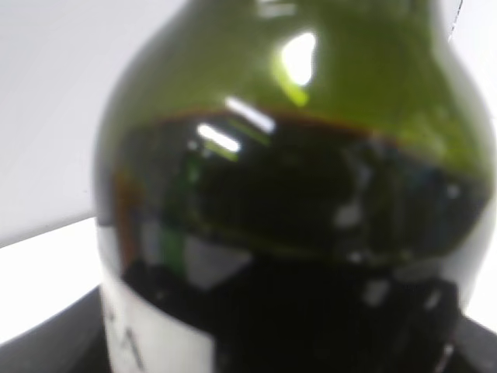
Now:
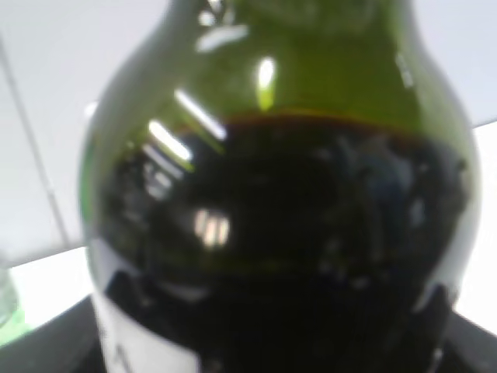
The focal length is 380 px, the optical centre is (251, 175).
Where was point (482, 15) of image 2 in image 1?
out of view
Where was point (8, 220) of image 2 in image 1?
out of view
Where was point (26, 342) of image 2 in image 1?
on the gripper
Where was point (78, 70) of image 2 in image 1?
out of view
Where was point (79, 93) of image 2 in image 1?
out of view
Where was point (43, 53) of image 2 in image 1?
out of view
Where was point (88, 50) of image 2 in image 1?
out of view
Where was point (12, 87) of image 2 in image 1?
out of view
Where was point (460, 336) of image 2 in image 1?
on the gripper
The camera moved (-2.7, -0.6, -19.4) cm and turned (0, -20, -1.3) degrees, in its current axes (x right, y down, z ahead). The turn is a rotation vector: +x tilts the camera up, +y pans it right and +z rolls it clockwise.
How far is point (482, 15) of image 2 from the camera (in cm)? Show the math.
Match in image 1: out of view, so can't triangulate
Depth by eye ≈ 54.1 cm
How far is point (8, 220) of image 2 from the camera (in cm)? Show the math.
Match in image 1: out of view, so can't triangulate
Depth by eye ≈ 39.6 cm
